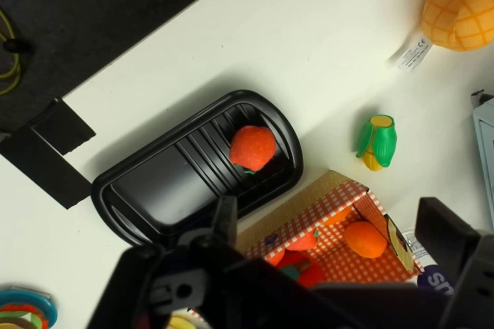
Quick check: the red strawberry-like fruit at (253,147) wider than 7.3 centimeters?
No.
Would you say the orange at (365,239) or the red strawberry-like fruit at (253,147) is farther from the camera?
The orange.
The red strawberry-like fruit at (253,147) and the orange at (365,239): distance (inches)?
Roughly 9 inches.
